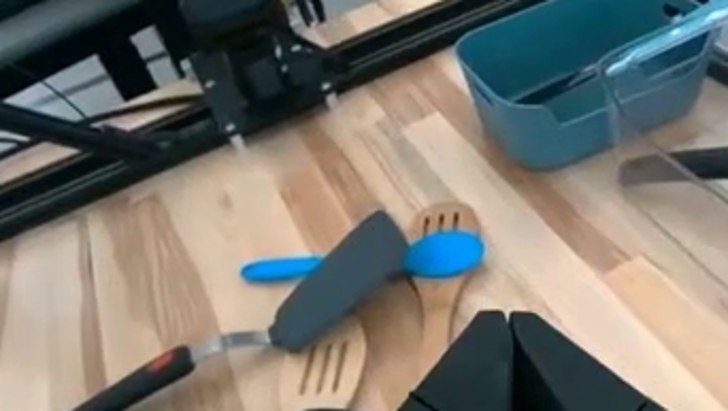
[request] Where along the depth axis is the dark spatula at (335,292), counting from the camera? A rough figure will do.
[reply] around 50 centimetres
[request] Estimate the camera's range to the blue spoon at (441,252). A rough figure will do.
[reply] around 53 centimetres
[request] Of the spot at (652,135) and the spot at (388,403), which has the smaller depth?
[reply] the spot at (388,403)
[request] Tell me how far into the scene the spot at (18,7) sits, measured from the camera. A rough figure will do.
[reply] around 100 centimetres
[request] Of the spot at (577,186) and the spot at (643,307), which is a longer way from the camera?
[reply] the spot at (577,186)
